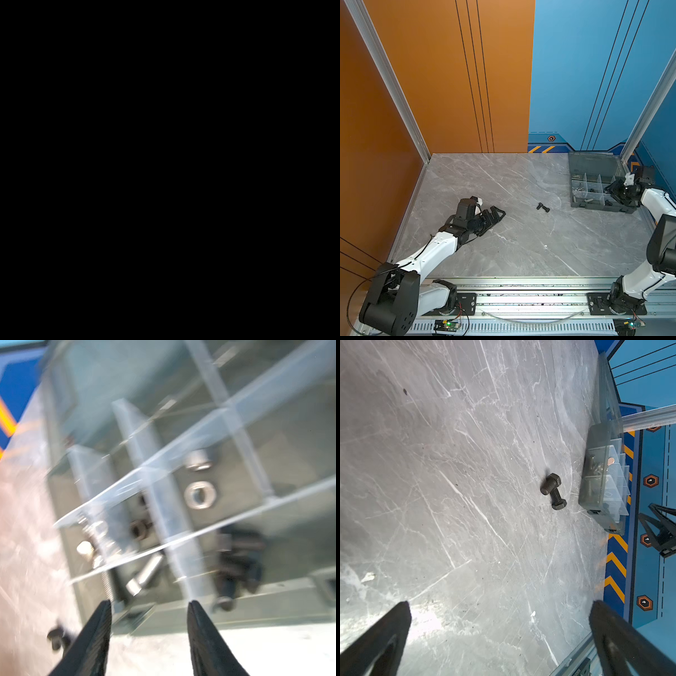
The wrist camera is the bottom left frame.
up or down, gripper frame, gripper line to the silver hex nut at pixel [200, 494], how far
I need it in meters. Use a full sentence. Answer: The tool-frame vertical offset from the gripper line to the silver hex nut at pixel [200, 494] comes out to 0.012 meters up.
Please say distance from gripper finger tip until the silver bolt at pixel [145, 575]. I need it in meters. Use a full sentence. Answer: The distance separating the silver bolt at pixel [145, 575] from the fingertips is 0.112 meters.
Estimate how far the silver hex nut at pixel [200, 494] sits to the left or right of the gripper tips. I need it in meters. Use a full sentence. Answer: Centering the tool tip on the silver hex nut at pixel [200, 494] calls for a sideways translation of 0.053 meters right.
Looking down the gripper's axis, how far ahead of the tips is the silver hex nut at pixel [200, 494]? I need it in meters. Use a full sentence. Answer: To be level with the silver hex nut at pixel [200, 494], the gripper must still advance 0.107 meters.
